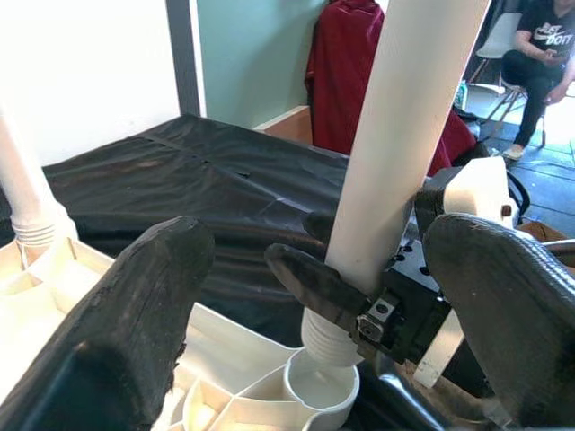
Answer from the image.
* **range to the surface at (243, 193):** 599 millimeters.
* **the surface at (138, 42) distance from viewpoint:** 761 millimeters.
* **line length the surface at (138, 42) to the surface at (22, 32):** 223 millimeters.
